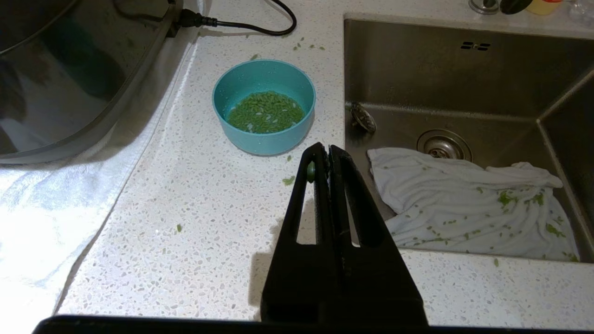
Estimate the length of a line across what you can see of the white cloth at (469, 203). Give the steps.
True size ≈ 33.3 cm
Edge pixels: (380, 196), (565, 211)
Size in the image = √((565 - 380)² + (211 - 196)²) = 186 px
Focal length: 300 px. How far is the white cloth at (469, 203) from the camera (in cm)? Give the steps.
Distance = focal length × true size / size in the image = 300 × 33.3 / 186 = 53.7 cm
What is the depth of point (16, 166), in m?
0.294
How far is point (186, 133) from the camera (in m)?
0.334
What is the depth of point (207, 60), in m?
0.393
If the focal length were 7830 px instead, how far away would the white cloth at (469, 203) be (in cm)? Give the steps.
Distance = focal length × true size / size in the image = 7830 × 33.3 / 186 = 1401.8 cm
